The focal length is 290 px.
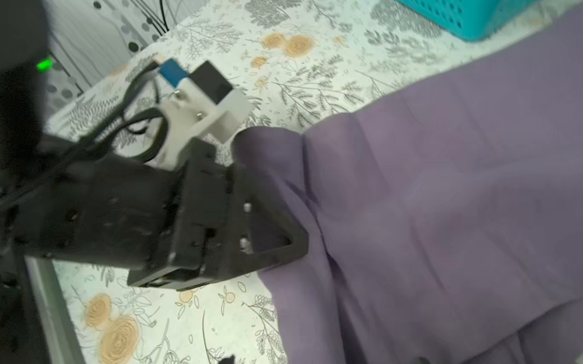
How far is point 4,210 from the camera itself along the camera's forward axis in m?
0.132

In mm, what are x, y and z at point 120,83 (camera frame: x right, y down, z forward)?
(-243, -129, 460)

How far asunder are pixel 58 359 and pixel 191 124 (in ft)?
0.748

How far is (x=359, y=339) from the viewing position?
183 millimetres

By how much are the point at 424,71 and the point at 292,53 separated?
165mm

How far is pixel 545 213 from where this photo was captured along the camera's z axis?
18.0cm

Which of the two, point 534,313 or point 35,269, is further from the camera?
point 35,269

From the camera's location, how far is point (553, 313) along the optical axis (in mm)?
156

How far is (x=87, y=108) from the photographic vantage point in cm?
45.1

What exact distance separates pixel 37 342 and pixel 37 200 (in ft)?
0.699

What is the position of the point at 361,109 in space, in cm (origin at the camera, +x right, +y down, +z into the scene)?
(7.0, -6.6, 28.3)

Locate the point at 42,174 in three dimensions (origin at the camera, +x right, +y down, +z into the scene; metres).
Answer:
(-0.104, -0.002, 0.135)

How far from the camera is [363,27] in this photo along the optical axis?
0.368 m

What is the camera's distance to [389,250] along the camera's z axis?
20.3 centimetres

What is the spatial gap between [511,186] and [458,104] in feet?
0.301

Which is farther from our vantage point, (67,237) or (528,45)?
(528,45)

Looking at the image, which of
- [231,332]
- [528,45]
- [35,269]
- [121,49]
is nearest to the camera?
[231,332]

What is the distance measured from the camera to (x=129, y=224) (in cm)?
15.3

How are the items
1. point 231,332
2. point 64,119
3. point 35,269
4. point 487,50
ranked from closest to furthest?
point 231,332
point 487,50
point 35,269
point 64,119

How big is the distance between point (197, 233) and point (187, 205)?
14mm

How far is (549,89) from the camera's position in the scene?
0.228 meters

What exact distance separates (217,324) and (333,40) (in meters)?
0.326

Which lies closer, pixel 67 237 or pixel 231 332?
pixel 67 237
